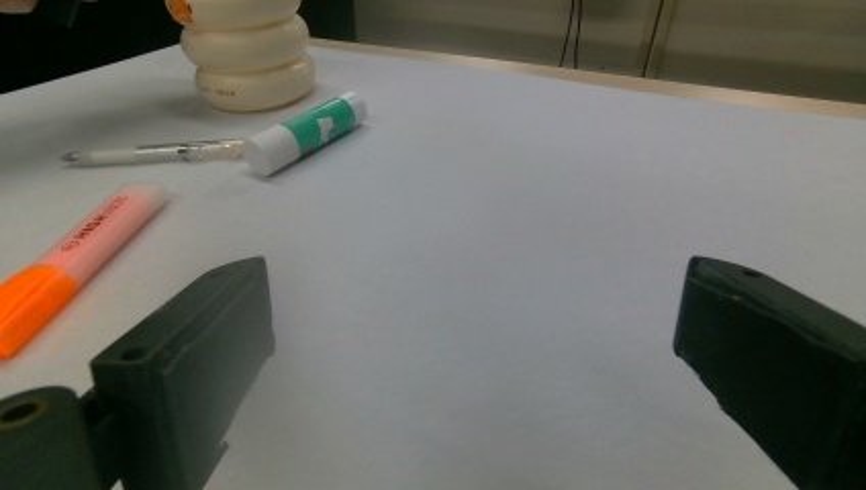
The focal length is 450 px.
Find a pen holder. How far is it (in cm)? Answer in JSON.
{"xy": [244, 35], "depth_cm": 33.3}
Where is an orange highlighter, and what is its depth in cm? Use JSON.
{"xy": [43, 286], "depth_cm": 19.1}
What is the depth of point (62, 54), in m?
0.69
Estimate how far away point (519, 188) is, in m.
0.26
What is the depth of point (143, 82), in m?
0.45
